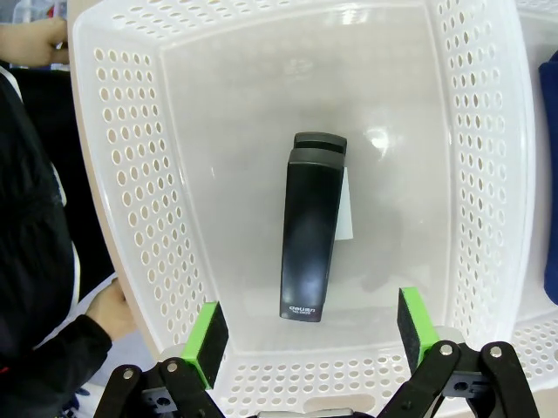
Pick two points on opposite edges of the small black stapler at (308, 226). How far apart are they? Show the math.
True span ≈ 2.8 cm
Endpoints: (283, 225), (335, 228)
Apparent span = sqrt((335 - 283)^2 + (228 - 225)^2) = 52 px
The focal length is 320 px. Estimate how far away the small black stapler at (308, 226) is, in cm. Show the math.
Depth = focal length * true span / apparent span = 320 * 2.8 / 52 = 17.2 cm
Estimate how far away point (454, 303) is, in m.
0.211
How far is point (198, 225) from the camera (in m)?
0.227
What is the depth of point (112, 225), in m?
0.152
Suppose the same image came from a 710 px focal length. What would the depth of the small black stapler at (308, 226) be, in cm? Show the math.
Depth = focal length * true span / apparent span = 710 * 2.8 / 52 = 38.2 cm
